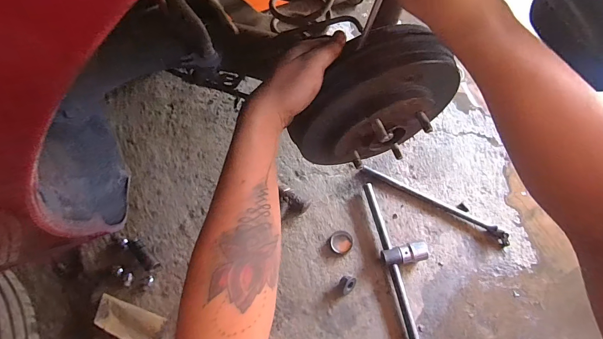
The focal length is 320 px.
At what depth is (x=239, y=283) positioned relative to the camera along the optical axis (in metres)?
0.282

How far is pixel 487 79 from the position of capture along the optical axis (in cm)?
25.9

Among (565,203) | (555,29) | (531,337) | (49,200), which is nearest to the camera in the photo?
(565,203)

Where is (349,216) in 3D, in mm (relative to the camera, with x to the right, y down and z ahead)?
(114, 111, 749)

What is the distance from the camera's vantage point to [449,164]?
31.64 inches

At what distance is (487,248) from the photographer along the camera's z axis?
0.728m

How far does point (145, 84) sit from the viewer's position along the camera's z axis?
0.888 m

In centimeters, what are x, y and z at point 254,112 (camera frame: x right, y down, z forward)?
(-4.6, -5.6, 32.1)

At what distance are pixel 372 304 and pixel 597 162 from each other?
1.722ft

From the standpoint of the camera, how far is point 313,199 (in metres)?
0.764

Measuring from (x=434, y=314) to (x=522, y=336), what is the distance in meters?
0.188

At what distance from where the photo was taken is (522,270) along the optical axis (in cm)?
70.7

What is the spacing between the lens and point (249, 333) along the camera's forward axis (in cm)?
27.5

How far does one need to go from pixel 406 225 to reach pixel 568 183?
493 millimetres

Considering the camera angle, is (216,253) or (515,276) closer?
(216,253)

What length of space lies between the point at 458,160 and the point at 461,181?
5.7 cm

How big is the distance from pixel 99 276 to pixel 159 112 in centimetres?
41.0

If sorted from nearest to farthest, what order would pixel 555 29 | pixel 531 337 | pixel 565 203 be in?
1. pixel 565 203
2. pixel 555 29
3. pixel 531 337

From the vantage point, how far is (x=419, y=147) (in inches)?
32.24

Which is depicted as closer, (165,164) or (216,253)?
(216,253)

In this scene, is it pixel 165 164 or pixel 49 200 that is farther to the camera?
pixel 165 164

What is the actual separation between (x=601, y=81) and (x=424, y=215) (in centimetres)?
40.7

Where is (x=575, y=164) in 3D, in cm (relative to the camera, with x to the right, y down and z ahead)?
(22.8, -0.5, 25.9)
